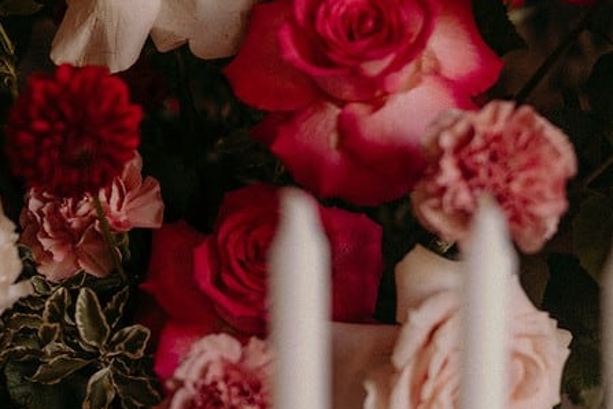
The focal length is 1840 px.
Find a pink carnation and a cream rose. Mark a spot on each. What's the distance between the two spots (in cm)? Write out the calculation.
Pink carnation: at (497, 172), depth ≈ 73.5 cm
Cream rose: at (435, 387), depth ≈ 75.6 cm
Offset in the image plane ≈ 9.0 cm
Depth offset = 75.6 - 73.5 = 2.1 cm
Distance = sqrt(offset in the image plane^2 + depth offset^2) = sqrt(9.0^2 + 2.1^2) = 9.2 cm
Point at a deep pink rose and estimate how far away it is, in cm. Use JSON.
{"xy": [358, 72], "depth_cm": 78.4}
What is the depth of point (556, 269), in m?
0.879
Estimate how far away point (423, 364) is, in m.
0.758
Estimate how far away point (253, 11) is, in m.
0.841
